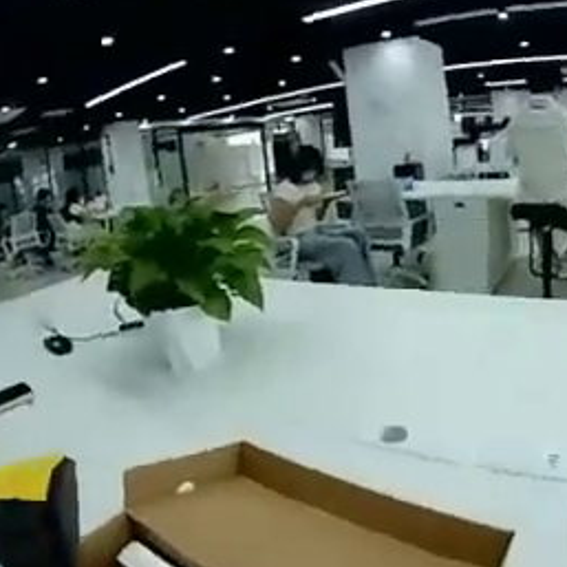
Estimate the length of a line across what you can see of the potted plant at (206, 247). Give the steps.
Actual span ≈ 26.3 cm
Edges: (140, 312), (245, 210)
Apparent span = √((245 − 140)² + (312 − 210)²) = 146 px
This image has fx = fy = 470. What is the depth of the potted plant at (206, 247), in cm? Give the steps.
Depth = focal length × actual span / apparent span = 470 × 26.3 / 146 = 84.7 cm
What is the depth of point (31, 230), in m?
5.02
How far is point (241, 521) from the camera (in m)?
0.37
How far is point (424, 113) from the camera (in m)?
5.23
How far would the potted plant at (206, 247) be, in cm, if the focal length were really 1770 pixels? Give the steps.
Depth = focal length × actual span / apparent span = 1770 × 26.3 / 146 = 318.8 cm
